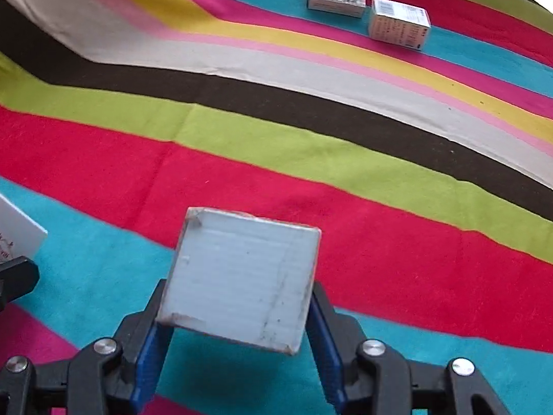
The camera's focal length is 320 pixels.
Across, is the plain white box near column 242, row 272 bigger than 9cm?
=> nope
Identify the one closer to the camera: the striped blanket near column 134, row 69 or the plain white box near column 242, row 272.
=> plain white box
